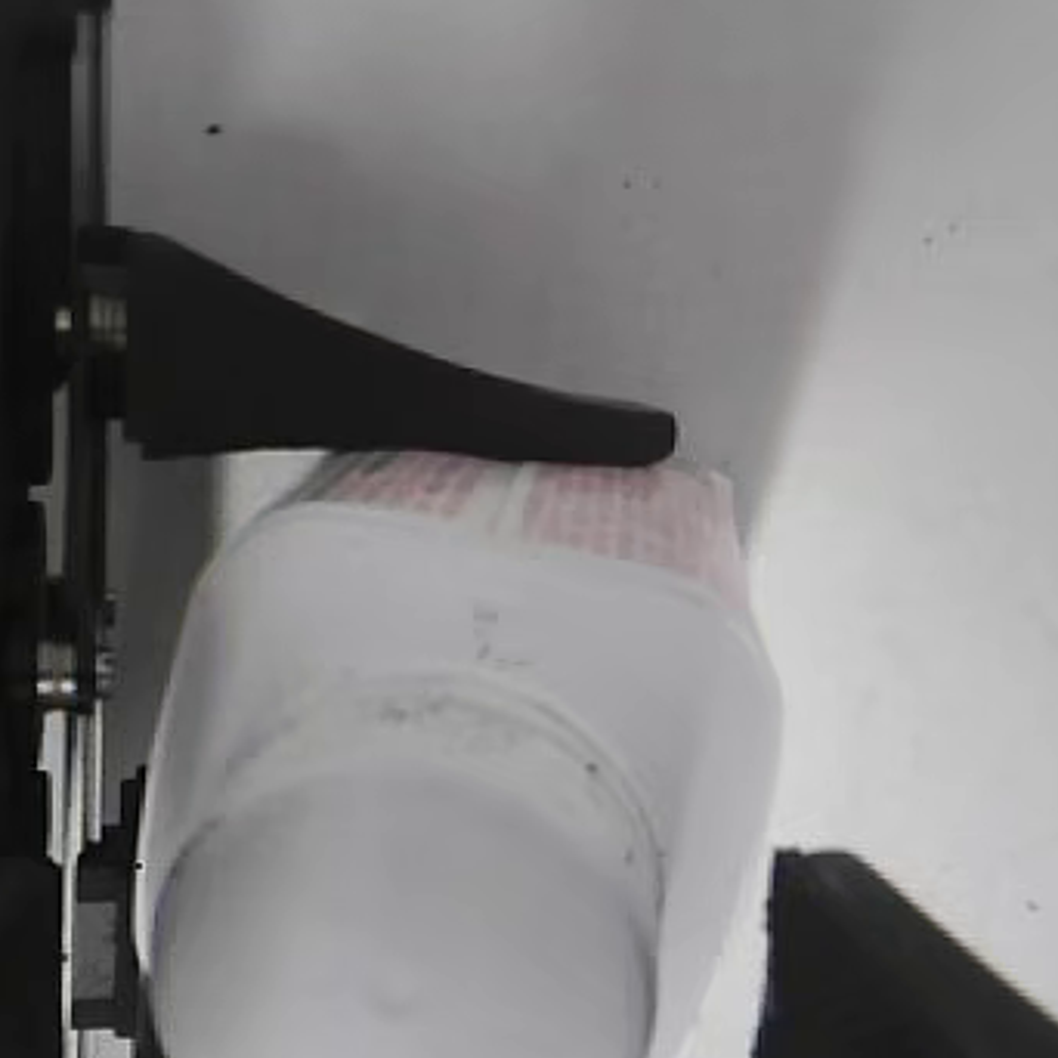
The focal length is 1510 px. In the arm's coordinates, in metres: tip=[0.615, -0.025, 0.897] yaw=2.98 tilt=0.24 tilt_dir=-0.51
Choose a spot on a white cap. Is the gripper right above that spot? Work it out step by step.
White cap: at (406, 932)
Spot straight below the gripper: (416, 969)
Offset right in the image ≈ 0.000 m
Offset up in the image ≈ 0.007 m
Image right, in the arm's axes = (cos(yaw), sin(yaw)) = (cos(2.98), sin(2.98)) = (-0.987, 0.161)
Image up, in the arm's axes = (-sin(yaw), cos(yaw)) = (-0.161, -0.987)
Move = offset right × image right + offset up × image up = 0.000 × (-0.987, 0.161) + 0.007 × (-0.161, -0.987) = (-0.001, -0.007) m
Target = tip + move = (0.615, -0.025) + (-0.001, -0.007) = (0.614, -0.032) m
Distance to move = √((-0.001)² + (-0.007)²) = 0.007 m
Lined up (within 0.02 m)? 0.007 < 0.02, so yes
